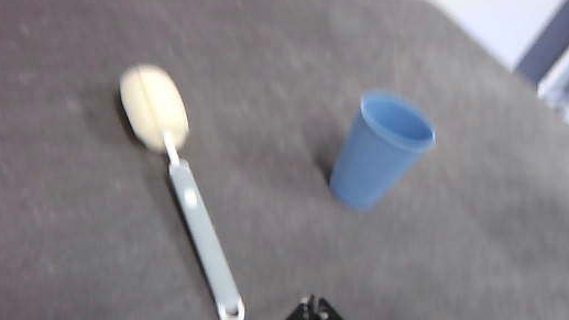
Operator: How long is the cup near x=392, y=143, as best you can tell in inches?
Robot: 4.9 inches.
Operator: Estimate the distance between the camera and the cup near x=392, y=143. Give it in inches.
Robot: 18.6 inches.
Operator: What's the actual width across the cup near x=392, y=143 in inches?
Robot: 2.8 inches.
